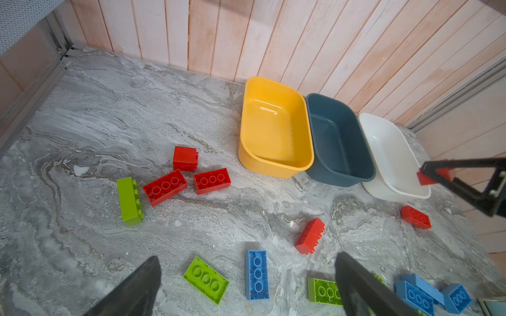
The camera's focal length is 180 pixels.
### If the robot finishes with the lime green lego at <132, 215> and moves on to the red lego at <306, 244>, is its sideways motion in the image to the left or right?
right

### In the camera view, does sliding the red lego at <306, 244> toward the lime green lego at <132, 215> mean moving it left or right?
left

